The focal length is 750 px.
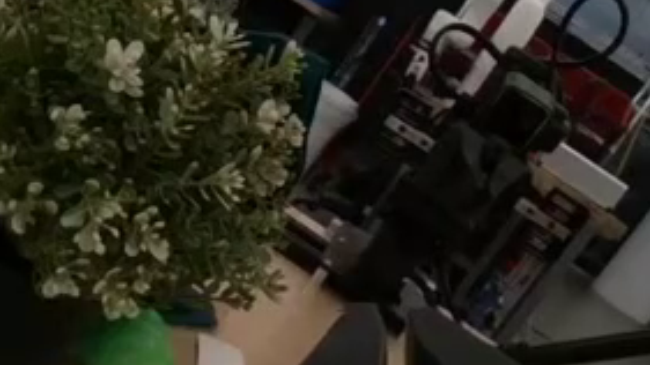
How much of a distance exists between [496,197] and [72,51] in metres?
0.41

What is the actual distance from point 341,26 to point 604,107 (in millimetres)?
1787

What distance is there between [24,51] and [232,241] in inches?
4.31

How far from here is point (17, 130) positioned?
0.28m

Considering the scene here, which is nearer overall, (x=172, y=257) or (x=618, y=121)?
(x=172, y=257)

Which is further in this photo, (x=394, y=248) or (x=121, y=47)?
(x=394, y=248)

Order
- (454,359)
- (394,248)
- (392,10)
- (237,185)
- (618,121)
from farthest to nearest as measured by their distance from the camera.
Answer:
1. (392,10)
2. (618,121)
3. (394,248)
4. (237,185)
5. (454,359)

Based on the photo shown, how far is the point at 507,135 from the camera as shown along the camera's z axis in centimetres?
63.5

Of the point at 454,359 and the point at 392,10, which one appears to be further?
the point at 392,10

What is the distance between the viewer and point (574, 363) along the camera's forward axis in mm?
776

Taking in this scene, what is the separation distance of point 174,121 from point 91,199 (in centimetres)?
4.4

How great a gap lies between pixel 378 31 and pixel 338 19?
272mm

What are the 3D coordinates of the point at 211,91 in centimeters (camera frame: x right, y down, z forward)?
(-4.5, -3.6, 30.3)

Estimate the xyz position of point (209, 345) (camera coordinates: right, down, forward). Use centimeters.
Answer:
(-8.3, 11.7, 53.4)

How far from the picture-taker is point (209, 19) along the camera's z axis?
324 millimetres

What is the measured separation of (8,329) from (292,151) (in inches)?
5.99

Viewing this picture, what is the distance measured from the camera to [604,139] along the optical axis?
13.643ft

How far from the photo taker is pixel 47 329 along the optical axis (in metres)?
0.34

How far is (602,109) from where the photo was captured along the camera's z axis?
13.924 feet

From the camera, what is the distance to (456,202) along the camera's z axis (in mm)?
623

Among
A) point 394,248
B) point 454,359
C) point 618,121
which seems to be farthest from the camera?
point 618,121

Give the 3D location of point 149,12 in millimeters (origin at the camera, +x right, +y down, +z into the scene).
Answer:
(-67, -65, 290)

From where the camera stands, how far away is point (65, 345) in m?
0.37
